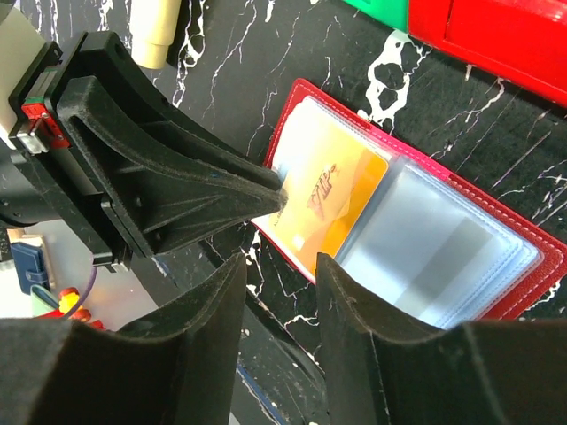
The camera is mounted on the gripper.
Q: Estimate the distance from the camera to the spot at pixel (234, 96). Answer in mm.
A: Approx. 240 mm
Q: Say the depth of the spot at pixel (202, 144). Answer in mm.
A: Approx. 190 mm
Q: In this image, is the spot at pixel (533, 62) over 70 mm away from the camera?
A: Yes
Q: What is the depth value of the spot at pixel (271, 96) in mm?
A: Approx. 218 mm
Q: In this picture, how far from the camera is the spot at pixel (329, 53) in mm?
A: Approx. 186 mm
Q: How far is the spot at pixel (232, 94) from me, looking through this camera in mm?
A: Approx. 240 mm
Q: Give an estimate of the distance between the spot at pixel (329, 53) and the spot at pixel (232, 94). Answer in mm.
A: Approx. 81 mm
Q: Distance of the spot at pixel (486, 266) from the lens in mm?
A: Approx. 146 mm
